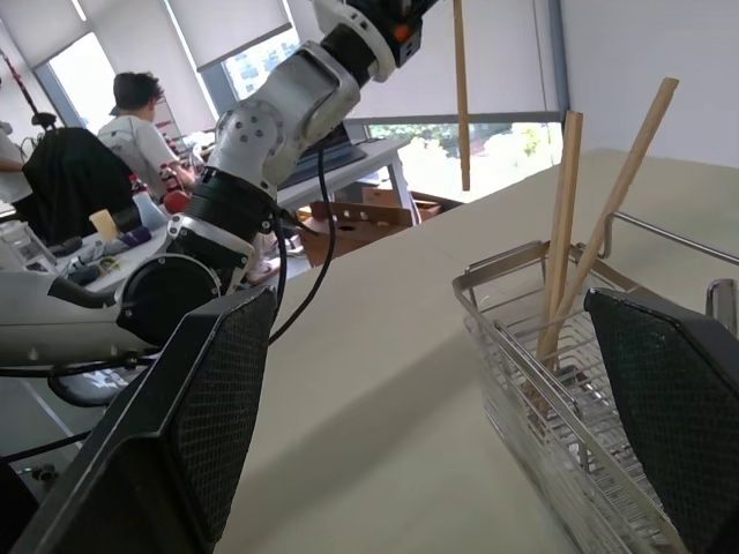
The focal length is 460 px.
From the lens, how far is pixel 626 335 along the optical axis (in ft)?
0.281

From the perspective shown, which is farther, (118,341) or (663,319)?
(118,341)

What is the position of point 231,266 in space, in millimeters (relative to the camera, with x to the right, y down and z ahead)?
(-95, -7, 328)

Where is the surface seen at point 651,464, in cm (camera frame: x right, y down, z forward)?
(5.1, 3.3, 7.9)

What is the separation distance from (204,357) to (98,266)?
131.2 cm

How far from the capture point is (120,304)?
310mm

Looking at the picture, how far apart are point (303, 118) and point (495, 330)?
0.198 meters

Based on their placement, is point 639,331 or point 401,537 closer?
point 639,331

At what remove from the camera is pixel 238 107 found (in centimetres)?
32.7

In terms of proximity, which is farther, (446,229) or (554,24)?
(554,24)

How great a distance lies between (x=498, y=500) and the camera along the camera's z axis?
31.5cm

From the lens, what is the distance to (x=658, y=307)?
0.260ft

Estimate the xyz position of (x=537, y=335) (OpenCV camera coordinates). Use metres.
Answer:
(0.111, 0.038, 0.292)

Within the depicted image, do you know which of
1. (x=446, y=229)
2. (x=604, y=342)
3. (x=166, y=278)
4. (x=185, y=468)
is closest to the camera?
(x=185, y=468)

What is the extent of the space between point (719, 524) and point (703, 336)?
27 millimetres

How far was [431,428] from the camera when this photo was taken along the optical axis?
0.391 metres

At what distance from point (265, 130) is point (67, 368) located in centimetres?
22.3

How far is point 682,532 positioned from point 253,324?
0.080m

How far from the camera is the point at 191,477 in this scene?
6.2cm

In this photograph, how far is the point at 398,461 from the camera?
373 mm

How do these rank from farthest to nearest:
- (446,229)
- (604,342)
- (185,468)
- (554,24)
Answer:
1. (554,24)
2. (446,229)
3. (604,342)
4. (185,468)

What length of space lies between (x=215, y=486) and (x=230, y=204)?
0.904 ft

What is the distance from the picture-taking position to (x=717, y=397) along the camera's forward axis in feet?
0.209
